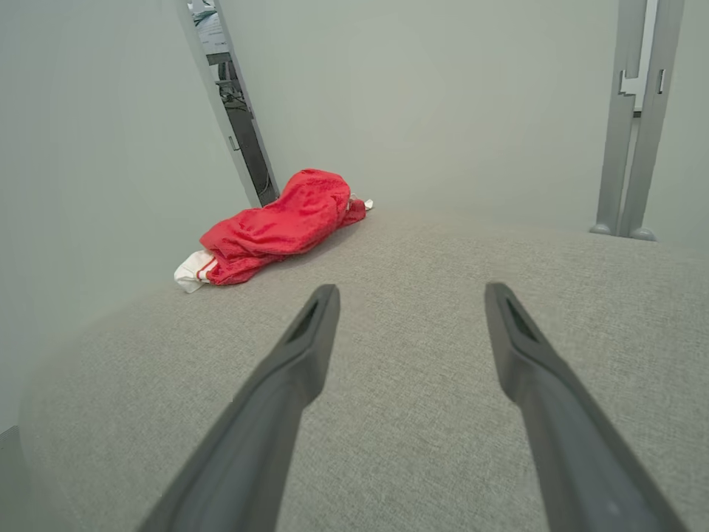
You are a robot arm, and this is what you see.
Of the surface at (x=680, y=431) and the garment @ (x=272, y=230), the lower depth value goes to the surface at (x=680, y=431).
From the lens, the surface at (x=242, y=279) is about 44cm away.
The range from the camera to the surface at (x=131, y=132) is 79cm.
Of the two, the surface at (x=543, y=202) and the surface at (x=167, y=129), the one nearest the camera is the surface at (x=543, y=202).
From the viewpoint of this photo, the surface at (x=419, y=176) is 85cm away.
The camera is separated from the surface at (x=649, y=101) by 50cm.
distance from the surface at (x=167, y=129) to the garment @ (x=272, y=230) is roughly 53cm
